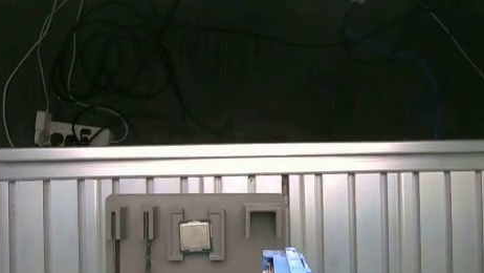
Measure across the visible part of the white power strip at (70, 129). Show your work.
True span ≈ 20.0 cm
Edge pixels: (35, 129), (102, 129)
Span in pixels = 102 - 35 = 67 px
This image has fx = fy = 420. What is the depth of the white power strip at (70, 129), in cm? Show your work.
Depth = focal length · true span / span in pixels = 420 · 20.0 / 67 = 125.4 cm
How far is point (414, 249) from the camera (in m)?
0.504
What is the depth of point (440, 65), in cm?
136.7
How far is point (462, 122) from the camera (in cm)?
137.1
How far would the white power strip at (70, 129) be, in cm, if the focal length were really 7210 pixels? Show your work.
Depth = focal length · true span / span in pixels = 7210 · 20.0 / 67 = 2152.2 cm
